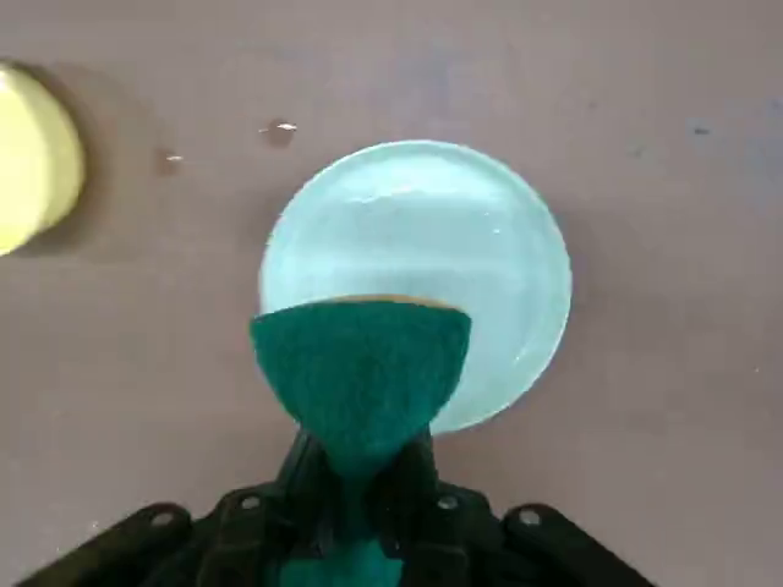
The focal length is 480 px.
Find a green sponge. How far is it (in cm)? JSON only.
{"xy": [362, 369], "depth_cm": 12.5}
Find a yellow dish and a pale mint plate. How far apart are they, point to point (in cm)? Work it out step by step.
Yellow dish: at (42, 153), depth ≈ 25.6 cm
Pale mint plate: at (422, 219), depth ≈ 28.2 cm
Gap in the image plane ≈ 21.1 cm
Depth gap = 28.2 − 25.6 = 2.6 cm
Straight-line distance = √(gap in the image plane² + depth gap²) = √(21.1² + 2.6²) = 21.3 cm
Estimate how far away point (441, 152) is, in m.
0.261
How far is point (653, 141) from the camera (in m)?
0.266
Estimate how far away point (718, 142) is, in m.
0.265
